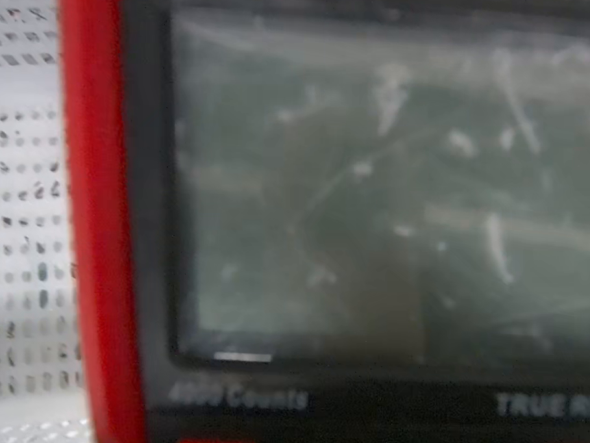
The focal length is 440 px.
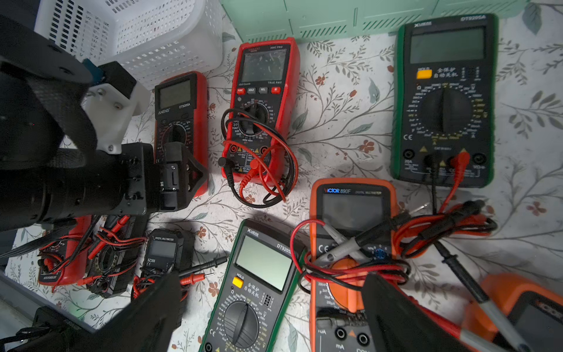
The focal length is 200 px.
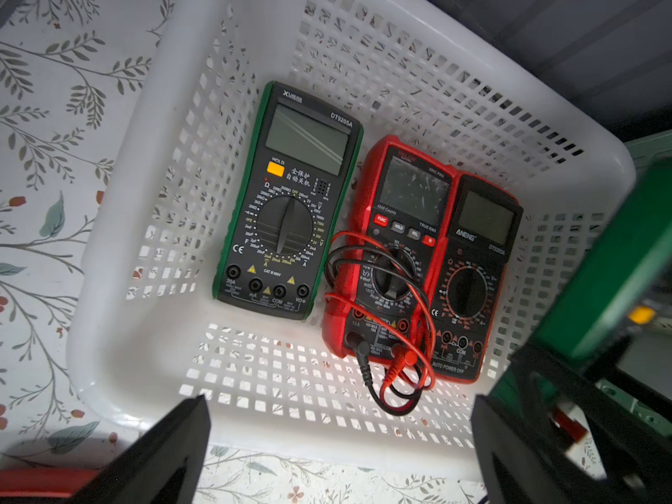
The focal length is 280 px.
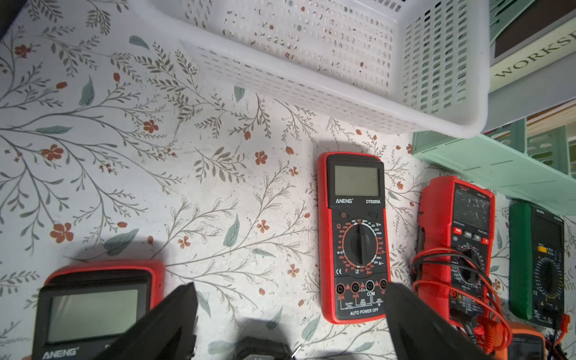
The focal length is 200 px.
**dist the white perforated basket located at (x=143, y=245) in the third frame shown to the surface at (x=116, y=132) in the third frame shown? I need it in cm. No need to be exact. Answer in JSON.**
{"answer_cm": 13}

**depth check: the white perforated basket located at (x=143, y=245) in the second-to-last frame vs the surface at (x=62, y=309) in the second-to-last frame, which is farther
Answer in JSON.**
{"answer": "surface at (x=62, y=309) in the second-to-last frame"}

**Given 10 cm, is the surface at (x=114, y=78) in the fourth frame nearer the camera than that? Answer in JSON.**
{"answer": false}

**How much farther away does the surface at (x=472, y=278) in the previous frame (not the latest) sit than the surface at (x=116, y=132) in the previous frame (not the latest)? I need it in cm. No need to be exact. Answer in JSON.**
{"answer_cm": 5}

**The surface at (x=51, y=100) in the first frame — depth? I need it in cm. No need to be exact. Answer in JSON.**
{"answer_cm": 32}

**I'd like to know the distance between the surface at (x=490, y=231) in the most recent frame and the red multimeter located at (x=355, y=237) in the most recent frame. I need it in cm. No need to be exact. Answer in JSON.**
{"answer_cm": 19}

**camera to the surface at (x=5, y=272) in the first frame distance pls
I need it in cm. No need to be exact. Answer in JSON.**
{"answer_cm": 30}

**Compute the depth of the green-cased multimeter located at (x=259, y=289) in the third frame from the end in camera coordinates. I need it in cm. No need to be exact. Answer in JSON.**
{"answer_cm": 23}

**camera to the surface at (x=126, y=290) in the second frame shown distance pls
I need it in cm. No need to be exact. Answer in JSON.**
{"answer_cm": 32}

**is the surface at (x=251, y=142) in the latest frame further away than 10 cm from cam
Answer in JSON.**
{"answer": true}

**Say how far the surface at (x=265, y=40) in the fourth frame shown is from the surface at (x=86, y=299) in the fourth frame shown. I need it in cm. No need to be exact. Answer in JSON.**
{"answer_cm": 32}

